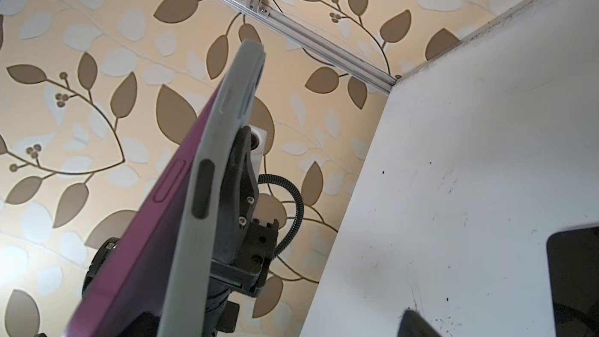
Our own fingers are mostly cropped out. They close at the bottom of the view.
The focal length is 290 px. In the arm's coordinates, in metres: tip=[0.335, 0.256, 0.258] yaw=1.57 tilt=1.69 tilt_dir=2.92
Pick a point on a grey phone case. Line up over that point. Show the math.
Grey phone case: pixel (185, 269)
Spot straight below the gripper: (274, 327)
Offset right in the picture ≈ 0.009 m (measured parallel to the ground, though from here the point appears left of the landing spot)
Offset up in the picture ≈ -0.007 m (measured parallel to the ground, though from here the point appears above the landing spot)
Picture right, in the arm's axes = (cos(yaw), sin(yaw)) = (cos(1.57), sin(1.57)) = (0.001, 1.000)
Picture up, in the arm's axes = (-sin(yaw), cos(yaw)) = (-1.000, 0.001)
Move = offset right × picture right + offset up × picture up = 0.009 × (0.001, 1.000) + (-0.007) × (-1.000, 0.001) = (0.007, 0.009) m
Goal = tip + move = (0.335, 0.256) + (0.007, 0.009) = (0.342, 0.265) m
Length of the move = √(0.007² + 0.009²) = 0.011 m
Lined up to begin with (within 0.02 m)? 0.011 < 0.02, so yes
